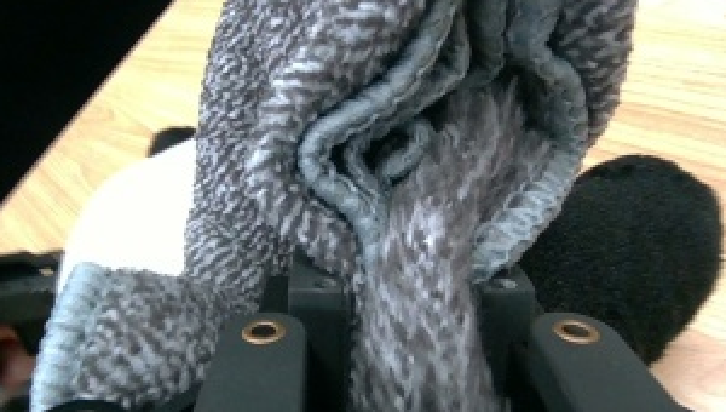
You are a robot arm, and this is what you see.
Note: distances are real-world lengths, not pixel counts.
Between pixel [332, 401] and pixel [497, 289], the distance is 3.0 centimetres.
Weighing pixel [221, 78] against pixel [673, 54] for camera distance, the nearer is pixel [221, 78].
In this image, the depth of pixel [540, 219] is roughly 8.5 centimetres.
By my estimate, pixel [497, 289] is 7.8 centimetres from the camera.
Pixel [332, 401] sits 7.9 centimetres from the camera.
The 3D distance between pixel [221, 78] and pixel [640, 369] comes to 7.8 centimetres.
